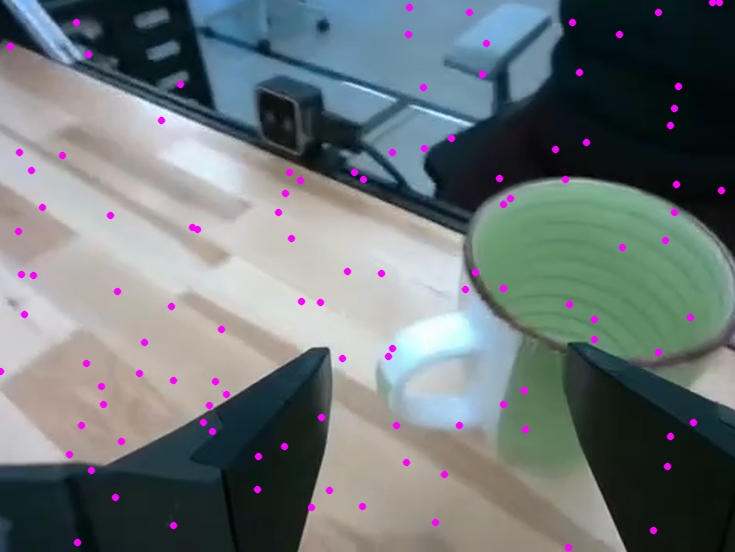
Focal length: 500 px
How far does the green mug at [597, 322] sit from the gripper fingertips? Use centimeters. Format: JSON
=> {"result_cm": 11.3}
